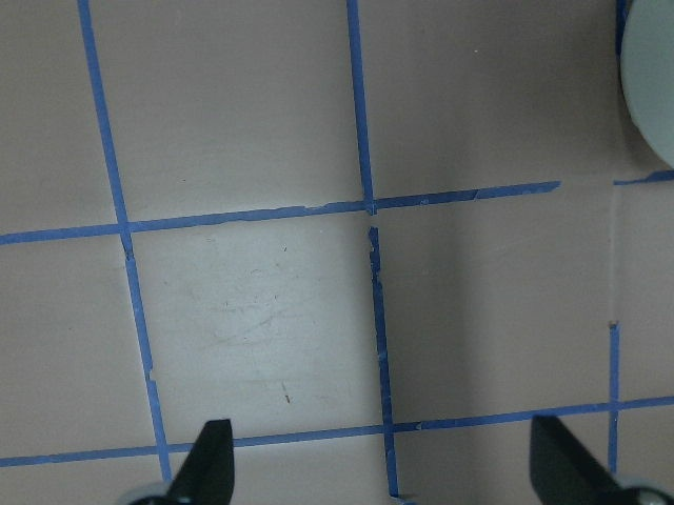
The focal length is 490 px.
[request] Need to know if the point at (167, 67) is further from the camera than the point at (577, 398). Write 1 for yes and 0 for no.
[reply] 0
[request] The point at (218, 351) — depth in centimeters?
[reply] around 50.5 cm
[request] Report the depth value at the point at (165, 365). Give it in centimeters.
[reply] around 50.7 cm
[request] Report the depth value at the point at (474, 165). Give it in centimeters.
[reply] around 47.2 cm
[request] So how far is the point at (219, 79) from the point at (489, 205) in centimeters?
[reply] around 28.4 cm
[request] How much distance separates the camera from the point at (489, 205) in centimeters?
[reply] around 48.0 cm
